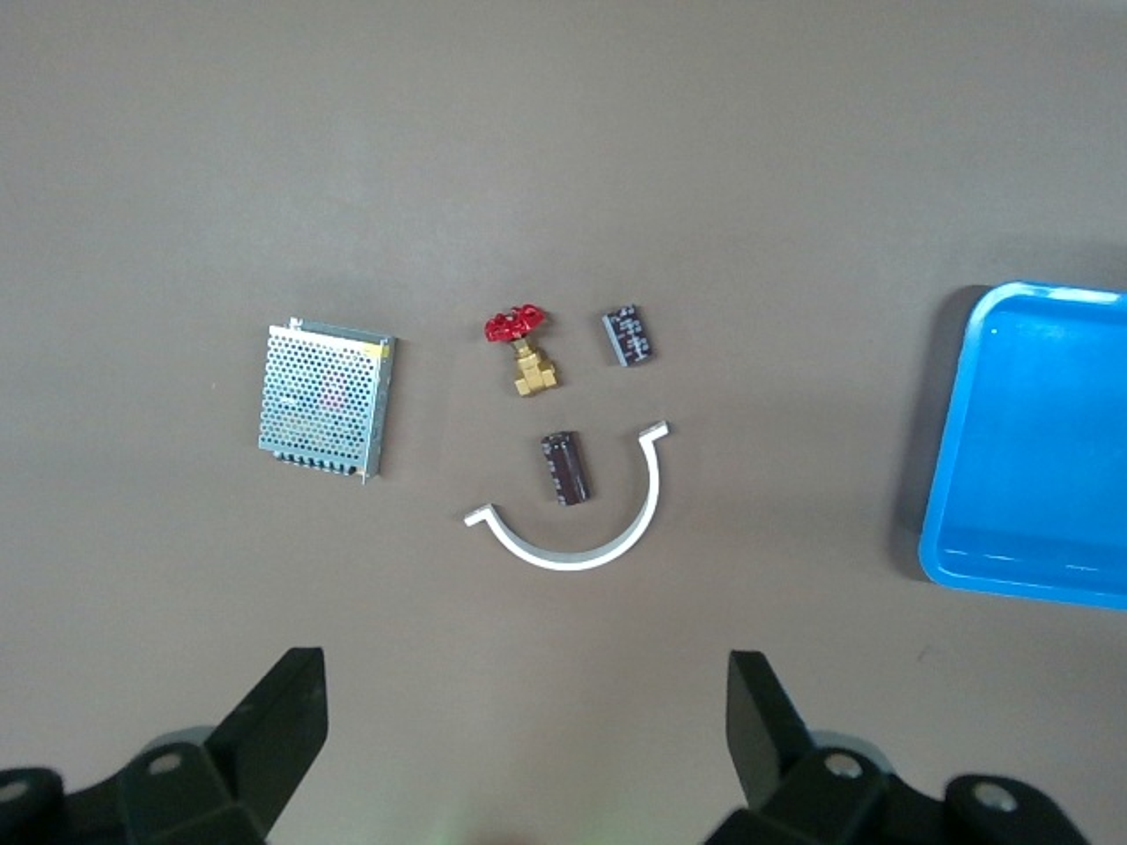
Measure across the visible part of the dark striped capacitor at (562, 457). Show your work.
Actual size ≈ 6.2 cm
Opposite edges: (556, 434), (575, 502)
Size in the image = sqrt((575 - 556)^2 + (502 - 434)^2) = 71 px
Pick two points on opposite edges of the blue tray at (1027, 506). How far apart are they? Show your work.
Actual size ≈ 26.5 cm
Opposite edges: (1020, 596), (1058, 285)
Size in the image = sqrt((1058 - 1020)^2 + (596 - 285)^2) = 313 px
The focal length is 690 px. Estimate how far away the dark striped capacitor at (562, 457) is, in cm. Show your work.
Depth = focal length * actual size / size in the image = 690 * 6.2 / 71 = 60.3 cm
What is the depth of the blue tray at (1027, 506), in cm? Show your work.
Depth = focal length * actual size / size in the image = 690 * 26.5 / 313 = 58.4 cm
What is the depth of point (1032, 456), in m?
0.60
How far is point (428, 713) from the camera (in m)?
0.68
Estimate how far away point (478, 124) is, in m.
0.58
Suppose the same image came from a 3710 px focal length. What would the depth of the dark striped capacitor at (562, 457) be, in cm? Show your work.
Depth = focal length * actual size / size in the image = 3710 * 6.2 / 71 = 324.0 cm
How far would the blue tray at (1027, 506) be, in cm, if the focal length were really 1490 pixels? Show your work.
Depth = focal length * actual size / size in the image = 1490 * 26.5 / 313 = 126.2 cm
